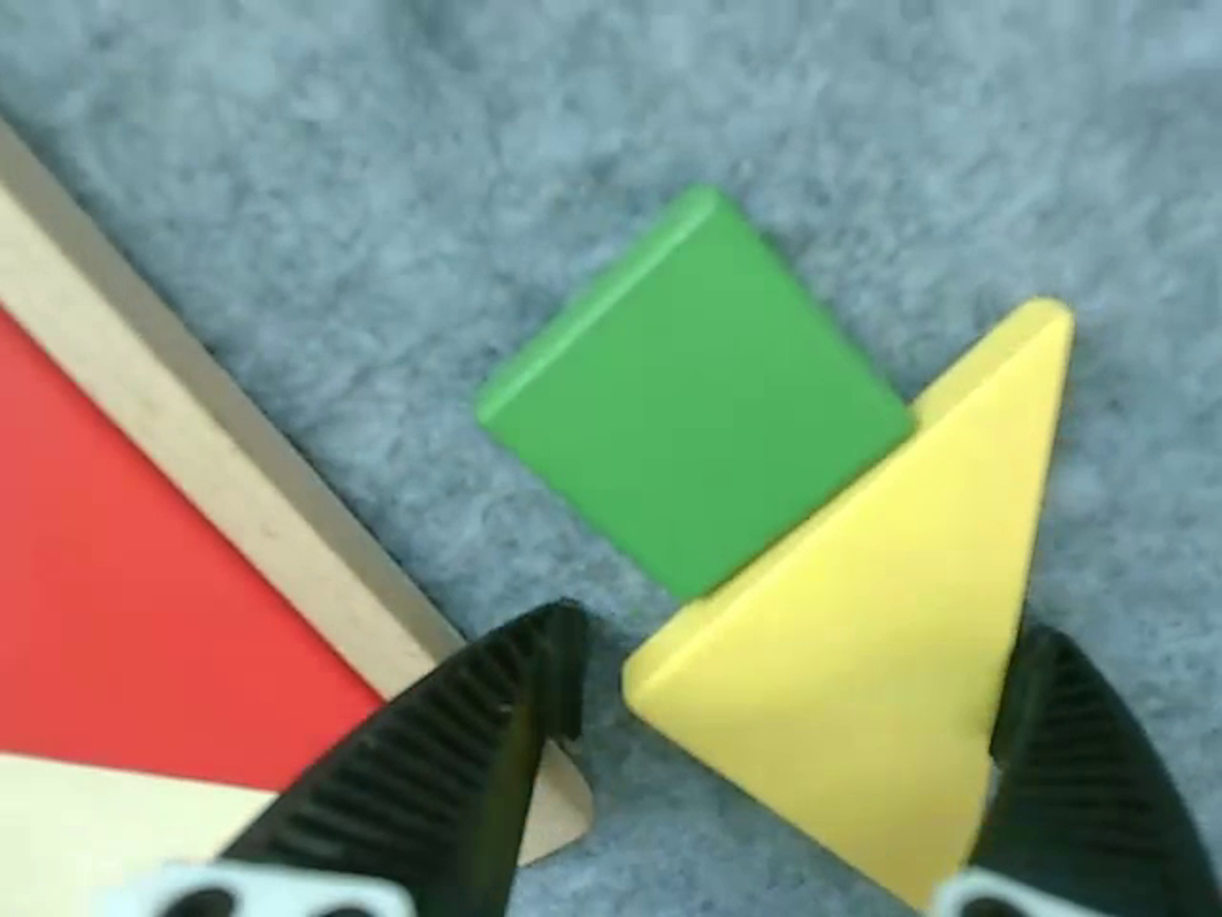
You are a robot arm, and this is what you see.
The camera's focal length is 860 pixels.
**What's the minimum gripper opening that fits around the green square in m? Digits only.**
0.035

**Compute the depth of the yellow triangle in camera coordinates. Report lengths in m. Digits only.**
0.105

**Give the depth of the tray relative to the camera. Report lengths in m. Digits only.**
0.098

**What's the camera depth reading for the green square in m? Digits only.**
0.091

